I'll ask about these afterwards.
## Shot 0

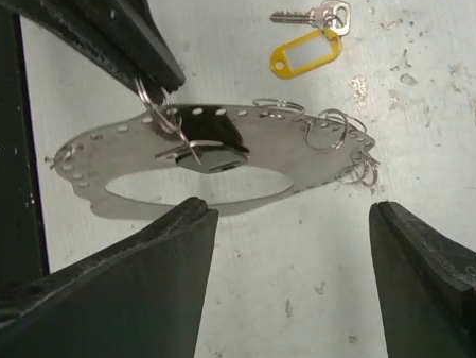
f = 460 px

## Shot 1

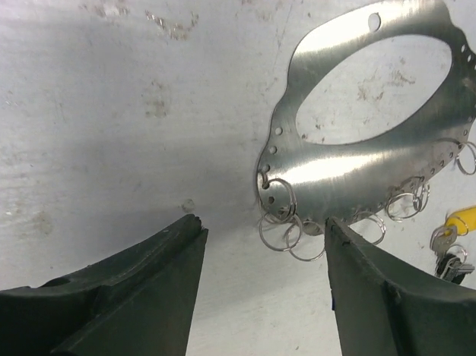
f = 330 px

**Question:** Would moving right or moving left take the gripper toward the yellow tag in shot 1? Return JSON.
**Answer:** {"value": "right"}

